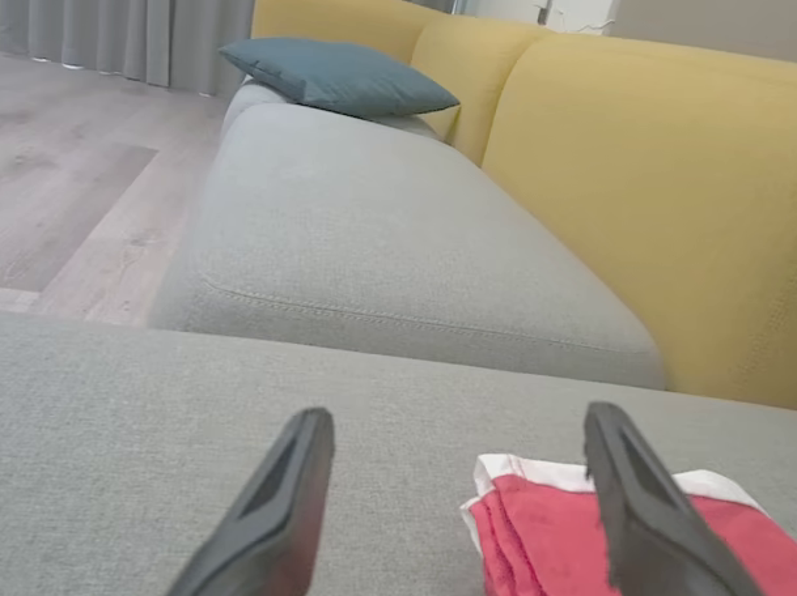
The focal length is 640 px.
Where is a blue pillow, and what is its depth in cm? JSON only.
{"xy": [334, 76], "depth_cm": 157.6}
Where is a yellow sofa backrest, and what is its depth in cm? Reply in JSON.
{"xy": [788, 200], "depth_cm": 67.0}
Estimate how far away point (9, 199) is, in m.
1.480
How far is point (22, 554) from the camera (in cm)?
23.4
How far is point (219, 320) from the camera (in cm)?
58.5
